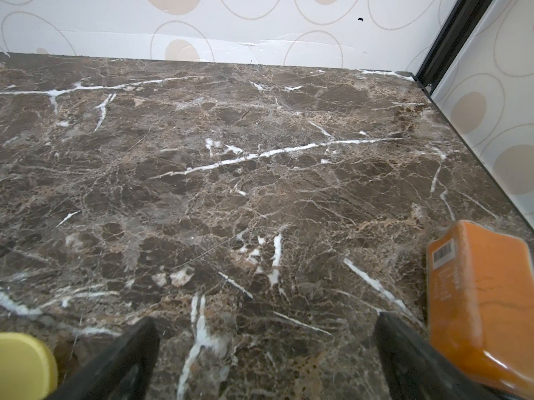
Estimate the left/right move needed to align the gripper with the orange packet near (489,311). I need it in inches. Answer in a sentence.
The lateral move that lines the hand up with the orange packet near (489,311) is 4.7 inches right.
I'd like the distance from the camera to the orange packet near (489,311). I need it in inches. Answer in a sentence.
The distance between the lens and the orange packet near (489,311) is 4.7 inches.
